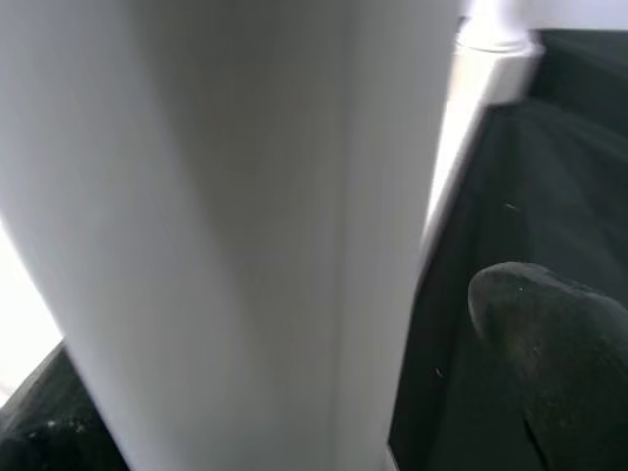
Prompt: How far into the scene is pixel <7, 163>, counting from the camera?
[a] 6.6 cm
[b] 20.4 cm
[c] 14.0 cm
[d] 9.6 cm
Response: a

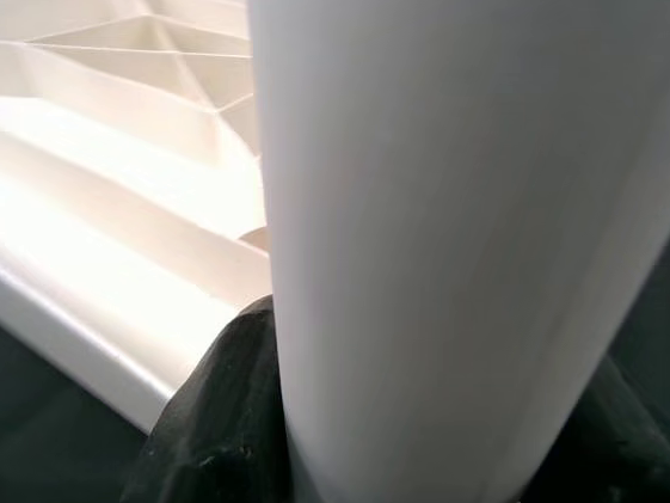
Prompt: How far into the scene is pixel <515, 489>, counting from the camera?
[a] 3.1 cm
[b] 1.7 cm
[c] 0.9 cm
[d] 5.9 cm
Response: d

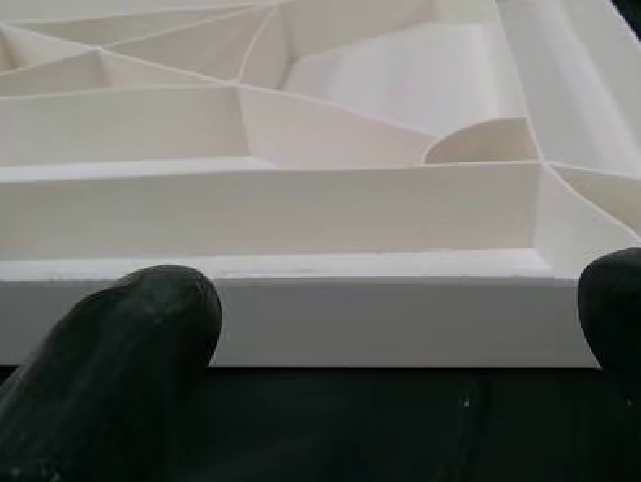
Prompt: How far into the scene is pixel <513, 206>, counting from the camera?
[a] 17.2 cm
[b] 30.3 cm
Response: a

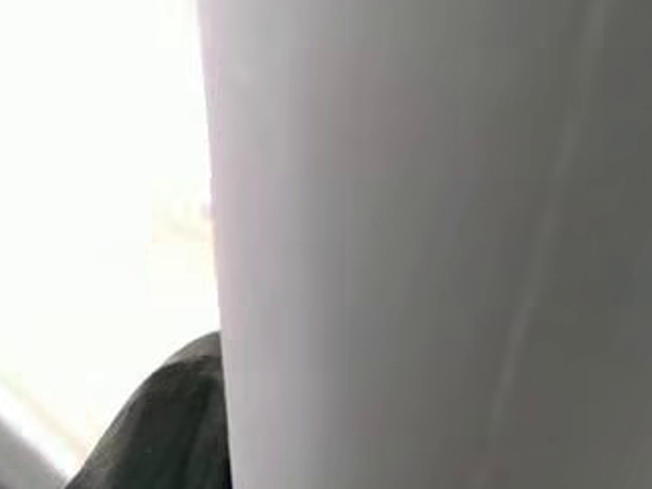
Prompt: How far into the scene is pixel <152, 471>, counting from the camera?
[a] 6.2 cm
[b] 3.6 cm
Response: a

